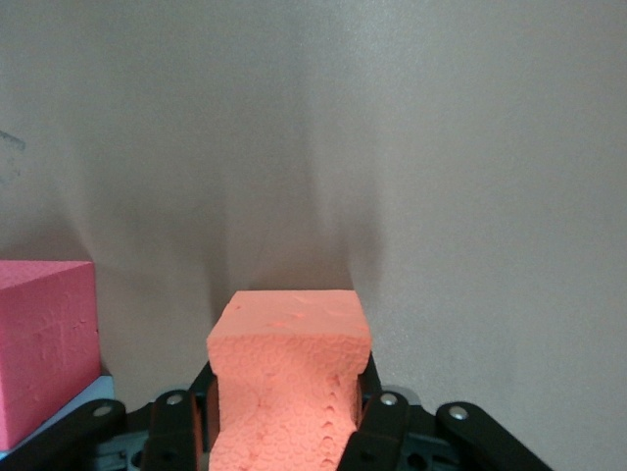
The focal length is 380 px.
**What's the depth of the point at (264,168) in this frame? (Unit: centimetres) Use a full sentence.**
Measured from the camera, the point at (264,168) is 18.3 centimetres away.

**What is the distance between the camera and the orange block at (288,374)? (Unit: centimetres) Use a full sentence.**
From where the picture was taken, the orange block at (288,374) is about 13.2 centimetres away.

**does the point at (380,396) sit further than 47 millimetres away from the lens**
yes

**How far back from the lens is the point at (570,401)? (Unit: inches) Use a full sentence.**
In this image, the depth of the point at (570,401) is roughly 7.7 inches.

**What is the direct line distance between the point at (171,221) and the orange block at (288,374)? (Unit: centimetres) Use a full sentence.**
The point at (171,221) and the orange block at (288,374) are 10.0 centimetres apart.

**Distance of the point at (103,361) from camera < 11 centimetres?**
no

